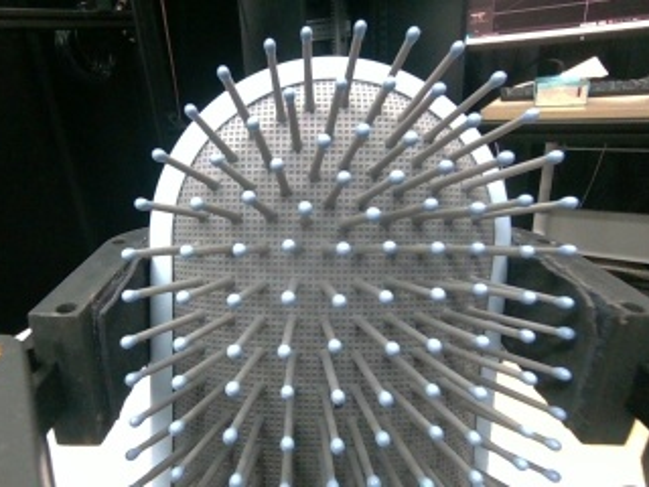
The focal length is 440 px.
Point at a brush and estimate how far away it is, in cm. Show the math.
Pixel: (327, 252)
Edges: (124, 253), (572, 253)
Apparent span = 572 − 124 = 448 px
Actual span ≈ 8.8 cm
Depth = focal length × actual span ÷ apparent span = 440 × 8.8 ÷ 448 = 8.6 cm
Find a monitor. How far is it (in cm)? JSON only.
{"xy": [506, 23], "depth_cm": 123.0}
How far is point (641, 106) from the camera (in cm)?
87.9
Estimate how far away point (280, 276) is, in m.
0.090
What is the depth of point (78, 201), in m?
1.193
